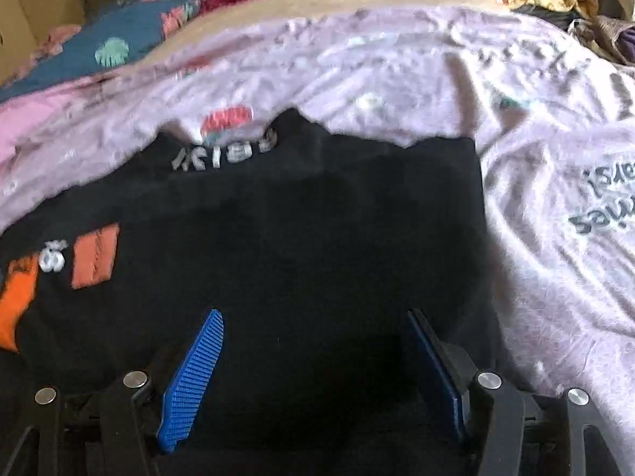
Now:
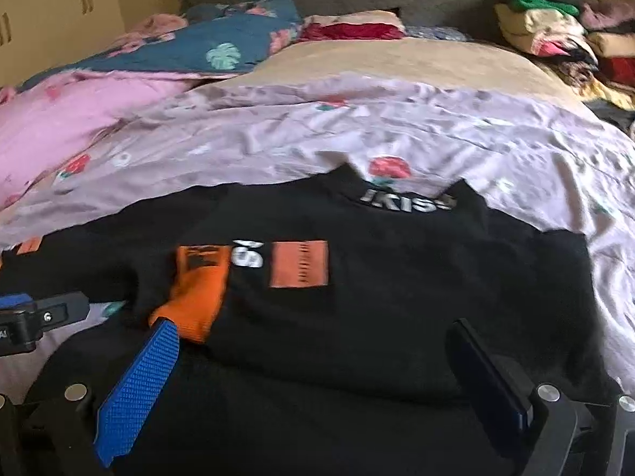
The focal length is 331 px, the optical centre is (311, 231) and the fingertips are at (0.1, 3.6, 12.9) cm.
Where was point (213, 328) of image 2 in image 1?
[16, 338]
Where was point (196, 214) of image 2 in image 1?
[38, 226]
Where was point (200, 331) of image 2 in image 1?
[14, 343]
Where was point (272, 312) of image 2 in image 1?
[68, 314]
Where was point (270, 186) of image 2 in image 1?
[102, 177]
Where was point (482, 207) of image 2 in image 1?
[317, 135]
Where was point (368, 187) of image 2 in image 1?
[183, 149]
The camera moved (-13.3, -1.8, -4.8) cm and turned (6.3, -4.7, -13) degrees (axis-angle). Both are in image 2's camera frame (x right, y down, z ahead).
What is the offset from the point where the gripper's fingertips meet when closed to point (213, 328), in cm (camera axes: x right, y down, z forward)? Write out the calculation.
In image 1: (16, 338)
Lens distortion: too large to triangulate
Depth by eye ≈ 20.9 cm
Right of the camera ≈ -6.6 cm
Down from the camera ≈ 6.5 cm
Offset = (right, down, depth) - fingertips = (-6.6, 6.5, 20.9) - (0.1, 3.6, 12.9) = (-6.7, 2.9, 8.0) cm
Between the fingers? no
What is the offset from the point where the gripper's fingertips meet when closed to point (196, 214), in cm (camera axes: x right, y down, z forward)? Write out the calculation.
In image 1: (38, 226)
Lens distortion: too large to triangulate
Depth by eye ≈ 32.3 cm
Right of the camera ≈ -11.8 cm
Down from the camera ≈ -1.7 cm
Offset = (right, down, depth) - fingertips = (-11.8, -1.7, 32.3) - (0.1, 3.6, 12.9) = (-11.9, -5.3, 19.4) cm
Between the fingers? no
